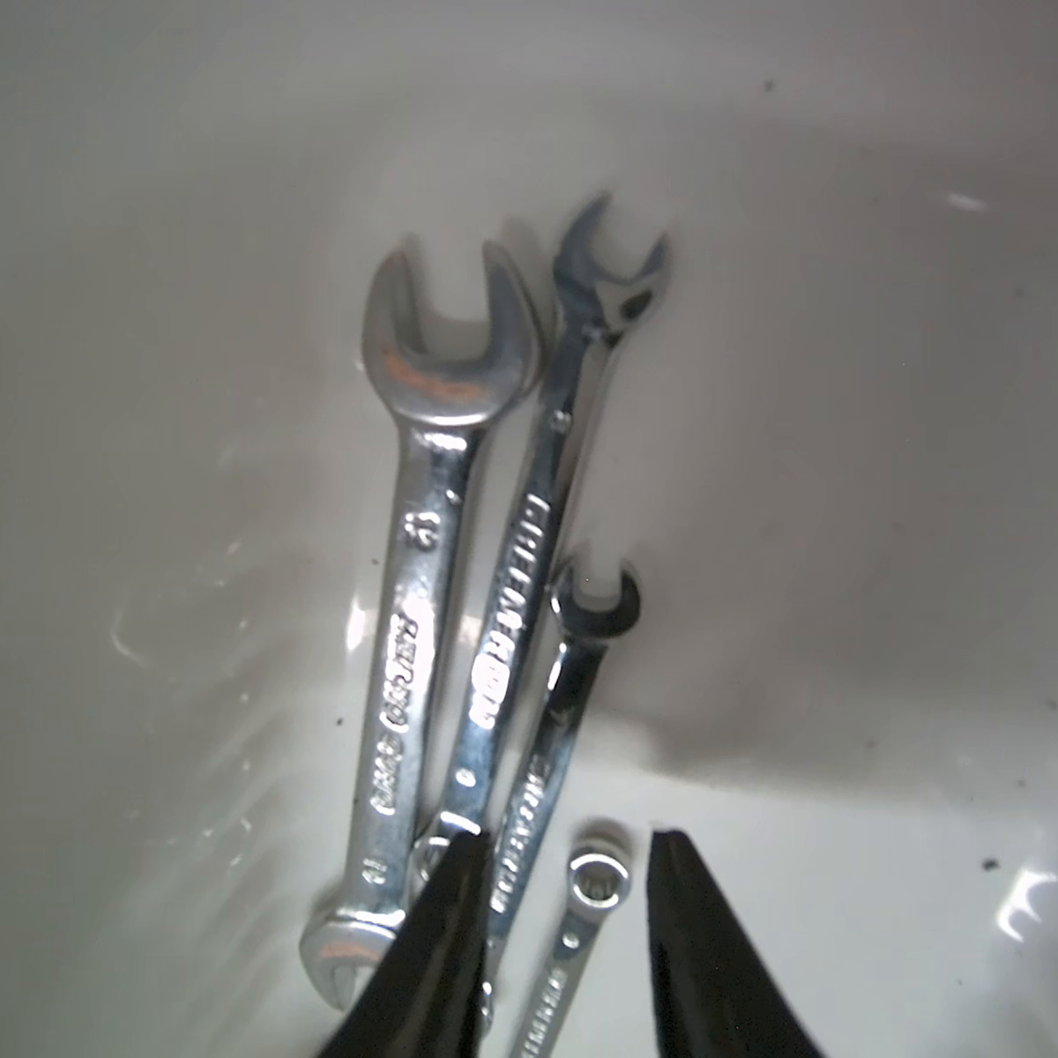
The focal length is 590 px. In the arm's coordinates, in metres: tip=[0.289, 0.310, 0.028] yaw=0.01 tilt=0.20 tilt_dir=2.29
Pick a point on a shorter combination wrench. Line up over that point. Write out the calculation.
Shorter combination wrench: pixel (571, 706)
Spot straight below the gripper: (570, 781)
Offset right in the picture ≈ 0.000 m
Offset up in the picture ≈ 0.015 m
Picture right, in the arm's axes = (cos(yaw), sin(yaw)) = (cos(0.01), sin(0.01)) = (1.000, 0.010)
Picture up, in the arm's axes = (-sin(yaw), cos(yaw)) = (-0.010, 1.000)
Move = offset right * picture right + offset up * picture up = 0.000 * (1.000, 0.010) + 0.015 * (-0.010, 1.000) = (0.000, 0.015) m
New position = tip + move = (0.289, 0.310) + (0.000, 0.015) = (0.289, 0.325) m
Distance to move = sqrt(0.000^2 + 0.015^2) = 0.015 m
Already lined up (within 0.02 m)? 0.015 < 0.02, so yes
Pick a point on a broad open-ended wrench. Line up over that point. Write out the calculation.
Broad open-ended wrench: pixel (414, 587)
Spot straight below the gripper: (570, 781)
Offset right in the picture ≈ -0.027 m
Offset up in the picture ≈ 0.036 m
Picture right, in the arm's axes = (cos(yaw), sin(yaw)) = (cos(0.01), sin(0.01)) = (1.000, 0.010)
Picture up, in the arm's axes = (-sin(yaw), cos(yaw)) = (-0.010, 1.000)
Move = offset right * picture right + offset up * picture up = -0.027 * (1.000, 0.010) + 0.036 * (-0.010, 1.000) = (-0.027, 0.036) m
New position = tip + move = (0.289, 0.310) + (-0.027, 0.036) = (0.262, 0.346) m
Distance to move = sqrt((-0.027)^2 + 0.036^2) = 0.045 m
Already lined up (within 0.02 m)? 0.045 >= 0.02, so no
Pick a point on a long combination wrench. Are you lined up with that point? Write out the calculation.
Long combination wrench: pixel (536, 512)
Spot straight below the gripper: (570, 781)
Offset right in the picture ≈ -0.005 m
Offset up in the picture ≈ 0.050 m
Picture right, in the arm's axes = (cos(yaw), sin(yaw)) = (cos(0.01), sin(0.01)) = (1.000, 0.010)
Picture up, in the arm's axes = (-sin(yaw), cos(yaw)) = (-0.010, 1.000)
Move = offset right * picture right + offset up * picture up = -0.005 * (1.000, 0.010) + 0.050 * (-0.010, 1.000) = (-0.005, 0.050) m
New position = tip + move = (0.289, 0.310) + (-0.005, 0.050) = (0.284, 0.360) m
Distance to move = sqrt((-0.005)^2 + 0.050^2) = 0.050 m
Lined up (within 0.02 m)? 0.050 >= 0.02, so no
